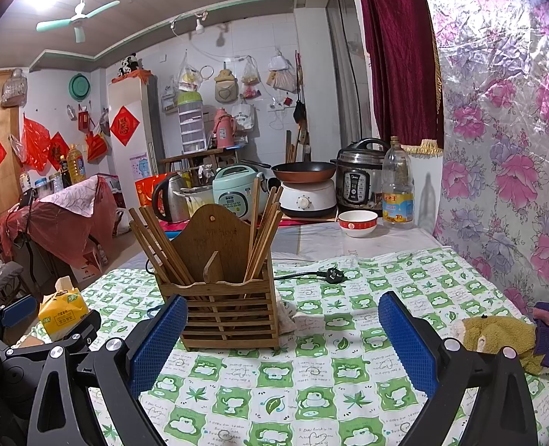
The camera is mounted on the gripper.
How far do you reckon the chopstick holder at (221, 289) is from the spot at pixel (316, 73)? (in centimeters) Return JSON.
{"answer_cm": 223.9}
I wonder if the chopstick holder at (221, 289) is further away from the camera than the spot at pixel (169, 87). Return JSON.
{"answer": false}
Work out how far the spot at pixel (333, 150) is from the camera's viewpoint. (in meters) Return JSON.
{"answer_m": 2.158}
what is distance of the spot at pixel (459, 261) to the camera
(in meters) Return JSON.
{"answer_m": 0.405}
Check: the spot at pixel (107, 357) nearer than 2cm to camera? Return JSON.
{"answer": false}
